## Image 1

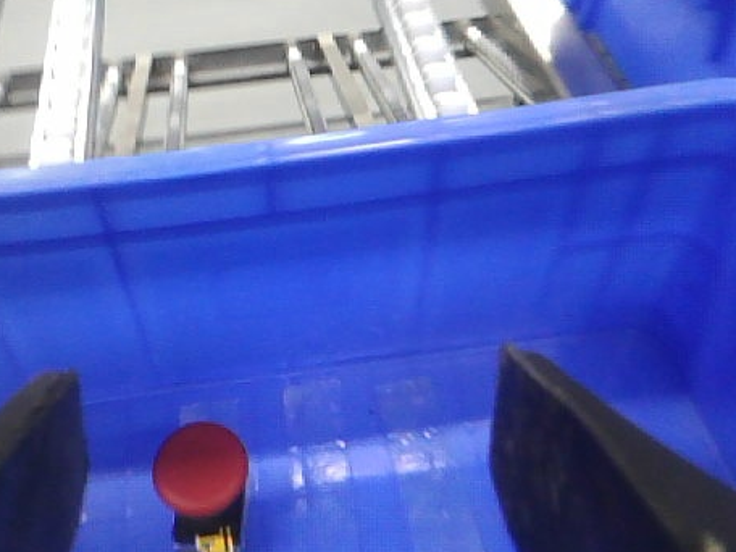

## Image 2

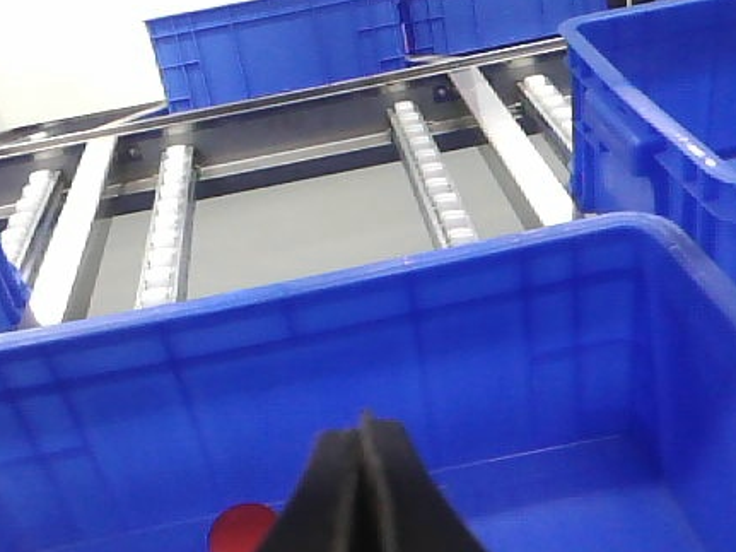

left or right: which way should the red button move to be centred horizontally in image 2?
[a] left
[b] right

b

